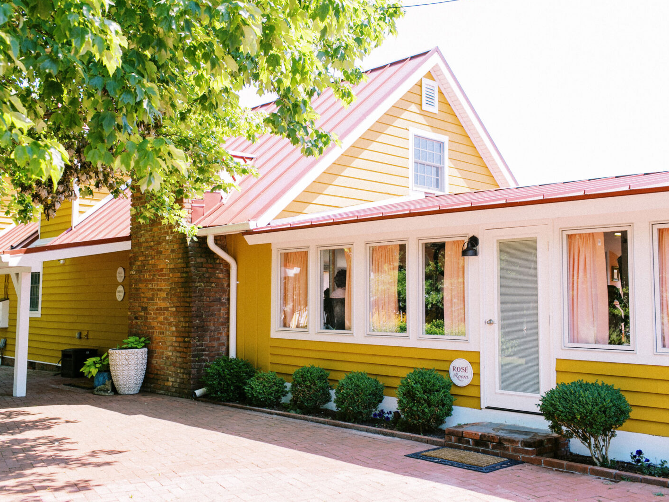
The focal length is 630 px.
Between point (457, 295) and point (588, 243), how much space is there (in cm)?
182

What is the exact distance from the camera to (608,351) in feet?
22.5

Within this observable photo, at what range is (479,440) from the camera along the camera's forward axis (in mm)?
7051

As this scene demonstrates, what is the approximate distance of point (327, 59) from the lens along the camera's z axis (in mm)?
6899

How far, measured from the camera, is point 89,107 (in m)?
4.94

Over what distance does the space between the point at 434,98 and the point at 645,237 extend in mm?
7982

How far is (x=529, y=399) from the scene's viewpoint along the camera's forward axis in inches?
293

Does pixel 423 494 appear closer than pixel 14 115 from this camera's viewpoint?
No

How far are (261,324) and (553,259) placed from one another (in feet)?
16.9

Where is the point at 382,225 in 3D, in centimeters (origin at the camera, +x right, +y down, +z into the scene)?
(65, -35, 867)

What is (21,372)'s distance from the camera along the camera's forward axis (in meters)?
11.2

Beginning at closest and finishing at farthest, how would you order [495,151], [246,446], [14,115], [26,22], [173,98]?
1. [14,115]
2. [26,22]
3. [173,98]
4. [246,446]
5. [495,151]

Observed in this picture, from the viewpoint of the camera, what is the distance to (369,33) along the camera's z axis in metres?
7.51

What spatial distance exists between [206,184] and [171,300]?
2.69 metres

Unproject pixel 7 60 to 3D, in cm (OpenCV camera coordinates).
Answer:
(-228, -133, 435)

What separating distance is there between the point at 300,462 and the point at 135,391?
19.2 feet

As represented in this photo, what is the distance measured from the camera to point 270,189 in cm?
1085

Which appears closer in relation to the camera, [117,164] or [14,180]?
[117,164]

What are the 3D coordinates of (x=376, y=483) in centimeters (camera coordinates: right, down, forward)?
(39, 214, 583)

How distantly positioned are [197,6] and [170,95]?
3.26 feet

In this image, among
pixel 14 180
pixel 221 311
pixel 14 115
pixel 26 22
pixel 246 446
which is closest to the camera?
pixel 14 115

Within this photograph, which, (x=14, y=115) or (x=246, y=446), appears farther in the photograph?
(x=246, y=446)

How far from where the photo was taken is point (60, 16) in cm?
423
